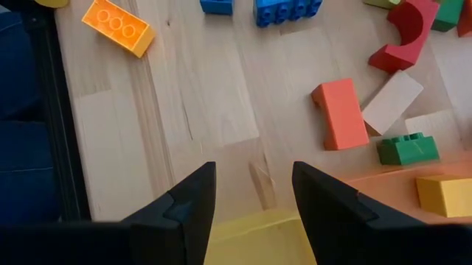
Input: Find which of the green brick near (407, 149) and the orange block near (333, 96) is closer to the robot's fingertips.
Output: the orange block
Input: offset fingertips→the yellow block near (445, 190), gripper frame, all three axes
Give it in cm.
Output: 16.2 cm right, 5.8 cm down, 7.2 cm forward
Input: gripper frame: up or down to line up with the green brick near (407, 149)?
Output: down
